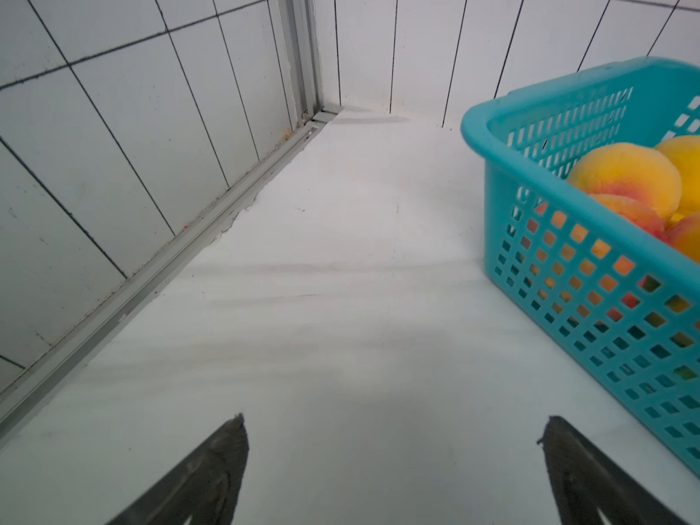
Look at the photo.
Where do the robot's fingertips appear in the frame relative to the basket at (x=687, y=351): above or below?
below
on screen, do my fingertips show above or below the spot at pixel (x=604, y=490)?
above
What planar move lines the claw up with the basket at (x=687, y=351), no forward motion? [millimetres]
121 to the right, then 5 up
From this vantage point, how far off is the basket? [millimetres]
119
